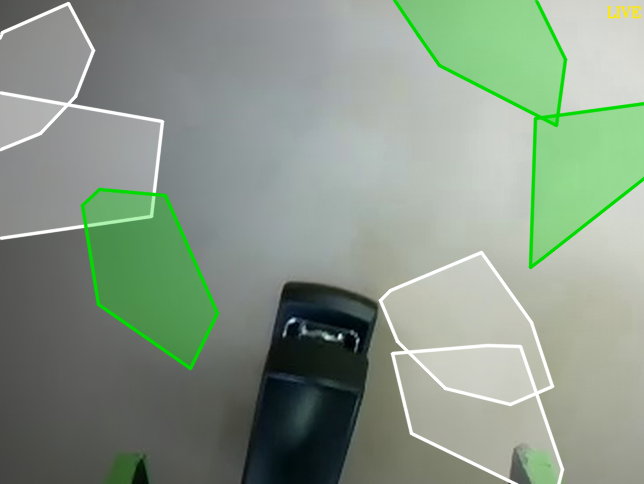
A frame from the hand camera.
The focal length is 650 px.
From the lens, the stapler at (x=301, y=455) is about 6.8 inches away.
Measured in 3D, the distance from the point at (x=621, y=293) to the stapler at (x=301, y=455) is 4.9 inches.
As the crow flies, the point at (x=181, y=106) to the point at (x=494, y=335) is 5.2 inches.
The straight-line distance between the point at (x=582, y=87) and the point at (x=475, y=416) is 4.8 inches.
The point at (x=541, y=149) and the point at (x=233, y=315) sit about 4.7 inches from each other.
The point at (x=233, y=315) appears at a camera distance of 8.8 inches.
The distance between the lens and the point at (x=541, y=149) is 8.1 inches.
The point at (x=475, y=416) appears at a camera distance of 8.8 inches.
